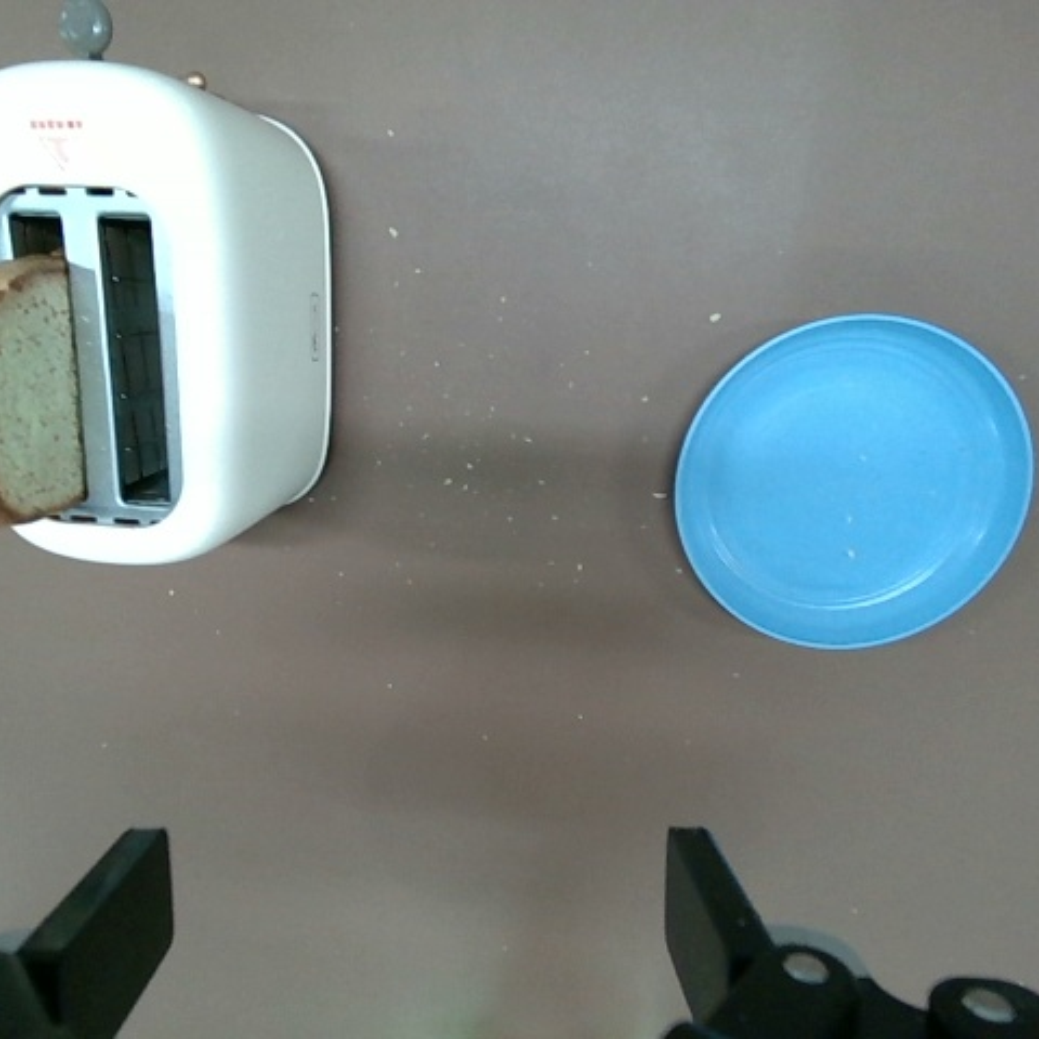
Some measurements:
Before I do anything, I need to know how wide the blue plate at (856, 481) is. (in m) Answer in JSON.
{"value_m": 0.198}
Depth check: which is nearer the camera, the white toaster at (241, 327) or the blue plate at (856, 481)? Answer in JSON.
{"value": "white toaster"}
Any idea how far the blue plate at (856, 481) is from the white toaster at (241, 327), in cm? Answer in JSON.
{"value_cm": 35.8}
